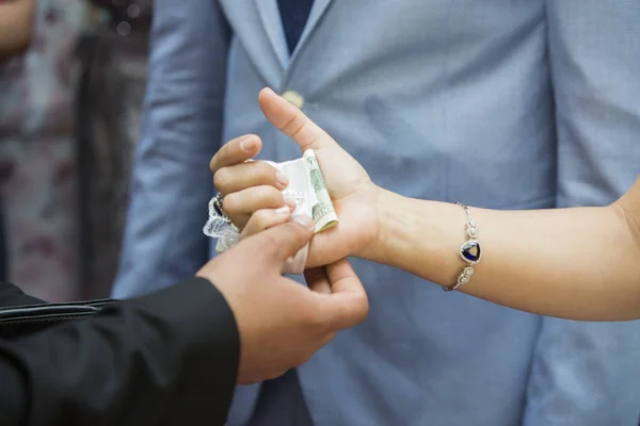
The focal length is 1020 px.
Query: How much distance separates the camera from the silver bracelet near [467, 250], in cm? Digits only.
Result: 72.3
